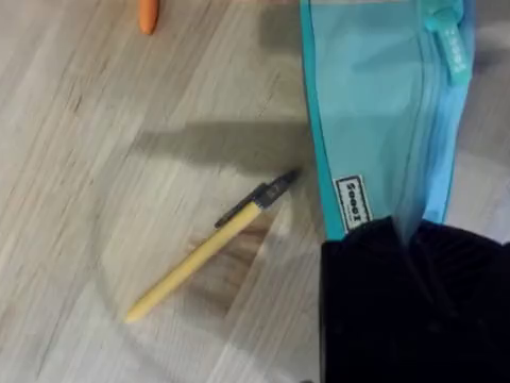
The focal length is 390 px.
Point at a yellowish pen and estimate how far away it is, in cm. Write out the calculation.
Pixel: (203, 255)
Edge pixels: (125, 317), (295, 168)
Size in the image = sqrt((295 - 125)^2 + (317 - 168)^2) = 226 px
Real size: about 14.8 cm
Depth = focal length * real size / size in the image = 390 * 14.8 / 226 = 25.5 cm
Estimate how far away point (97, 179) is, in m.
0.252
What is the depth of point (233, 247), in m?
0.262
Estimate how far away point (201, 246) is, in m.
0.254
